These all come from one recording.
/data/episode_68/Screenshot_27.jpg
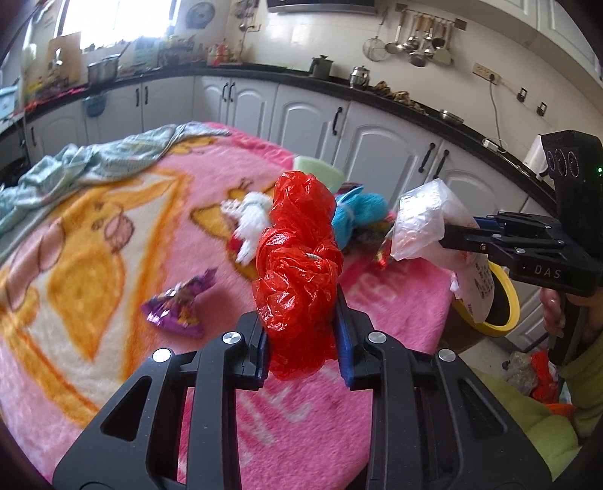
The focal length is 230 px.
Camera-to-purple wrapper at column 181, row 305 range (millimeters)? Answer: 180 mm.
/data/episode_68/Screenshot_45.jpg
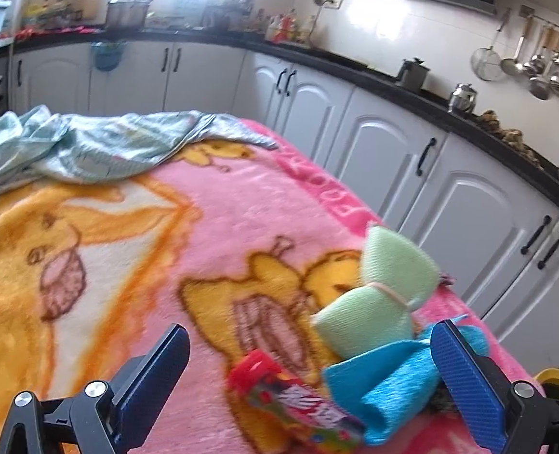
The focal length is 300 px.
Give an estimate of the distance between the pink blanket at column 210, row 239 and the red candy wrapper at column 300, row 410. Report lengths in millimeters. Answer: 194 mm.
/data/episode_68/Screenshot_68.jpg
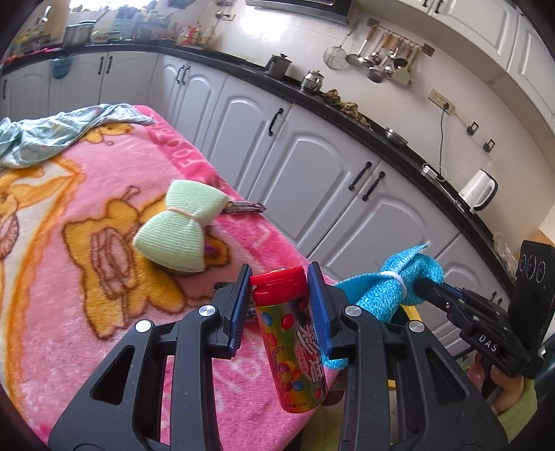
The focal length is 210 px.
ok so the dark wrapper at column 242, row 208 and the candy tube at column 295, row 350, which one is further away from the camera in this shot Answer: The dark wrapper.
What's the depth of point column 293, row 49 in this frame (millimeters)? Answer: 1112 mm.
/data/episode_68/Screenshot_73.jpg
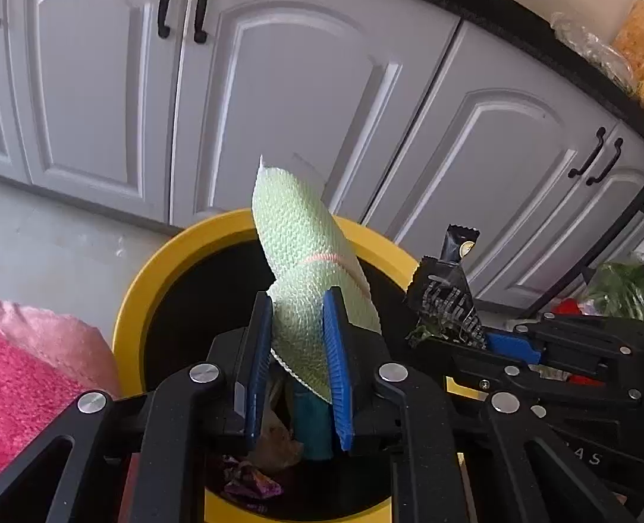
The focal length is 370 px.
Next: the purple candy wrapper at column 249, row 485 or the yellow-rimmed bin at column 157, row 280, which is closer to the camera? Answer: The yellow-rimmed bin.
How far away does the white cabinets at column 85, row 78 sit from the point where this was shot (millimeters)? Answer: 492 mm.
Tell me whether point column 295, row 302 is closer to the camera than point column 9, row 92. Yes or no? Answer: Yes.
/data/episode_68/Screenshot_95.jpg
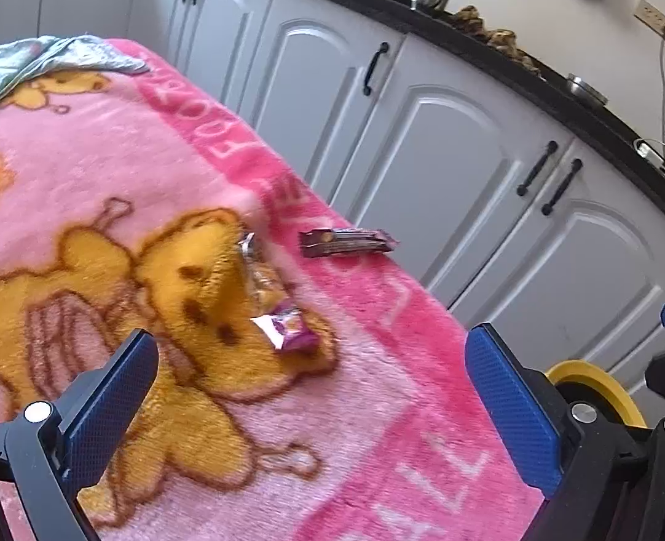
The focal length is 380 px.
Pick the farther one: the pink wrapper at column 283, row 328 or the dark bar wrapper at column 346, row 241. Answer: The dark bar wrapper.
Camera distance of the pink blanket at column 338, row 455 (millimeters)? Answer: 185 mm.
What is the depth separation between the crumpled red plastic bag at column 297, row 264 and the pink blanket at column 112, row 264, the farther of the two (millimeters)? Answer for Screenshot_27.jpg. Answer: 99 mm.
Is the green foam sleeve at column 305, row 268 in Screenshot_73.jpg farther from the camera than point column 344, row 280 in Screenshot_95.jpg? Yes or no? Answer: No.
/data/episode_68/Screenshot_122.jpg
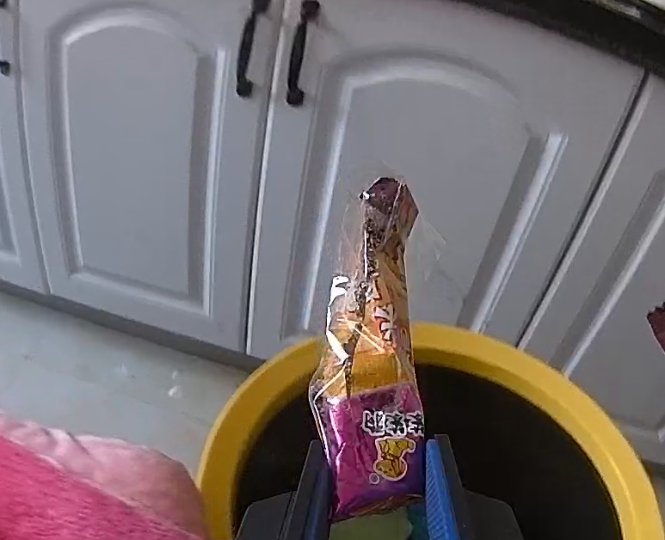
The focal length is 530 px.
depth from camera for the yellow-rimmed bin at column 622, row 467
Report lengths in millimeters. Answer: 284 mm.
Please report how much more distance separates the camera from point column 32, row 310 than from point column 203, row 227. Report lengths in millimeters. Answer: 246 mm.
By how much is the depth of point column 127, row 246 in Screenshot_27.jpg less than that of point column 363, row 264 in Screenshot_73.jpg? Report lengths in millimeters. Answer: 109 mm.
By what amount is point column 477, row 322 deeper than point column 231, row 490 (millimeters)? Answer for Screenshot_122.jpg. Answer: 465 mm.
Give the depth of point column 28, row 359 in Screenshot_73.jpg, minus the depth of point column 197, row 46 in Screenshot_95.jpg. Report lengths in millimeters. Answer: -888 mm.
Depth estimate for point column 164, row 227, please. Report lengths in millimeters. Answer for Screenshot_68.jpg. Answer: 207 mm.
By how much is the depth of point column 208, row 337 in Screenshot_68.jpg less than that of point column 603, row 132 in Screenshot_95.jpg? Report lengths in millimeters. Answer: 432 mm.
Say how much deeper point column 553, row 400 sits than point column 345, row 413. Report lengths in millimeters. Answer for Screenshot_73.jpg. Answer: 37 mm.
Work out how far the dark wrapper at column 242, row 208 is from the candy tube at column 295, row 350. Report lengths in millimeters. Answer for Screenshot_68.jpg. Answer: 268 mm.
